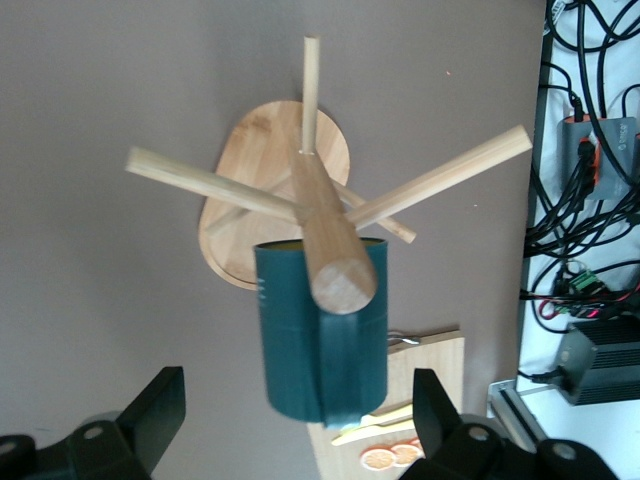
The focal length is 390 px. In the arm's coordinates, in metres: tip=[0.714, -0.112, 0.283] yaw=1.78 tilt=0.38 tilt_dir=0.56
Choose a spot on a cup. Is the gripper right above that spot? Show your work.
Cup: at (322, 330)
Going straight down, the gripper lands at: (292, 334)
Gap right in the picture ≈ 0.013 m
Gap up in the picture ≈ 0.019 m
Picture right, in the arm's axes = (cos(yaw), sin(yaw)) = (cos(1.78), sin(1.78)) = (-0.208, 0.978)
Picture up, in the arm's axes = (-sin(yaw), cos(yaw)) = (-0.978, -0.208)
Move = gap right × picture right + gap up × picture up = 0.013 × (-0.208, 0.978) + 0.019 × (-0.978, -0.208) = (-0.021, 0.009) m
New position = tip + move = (0.714, -0.112) + (-0.021, 0.009) = (0.693, -0.103) m
Length of the move = √((-0.021)² + 0.009²) = 0.023 m
Lined up (within 0.02 m)? 0.023 ≥ 0.02, so no
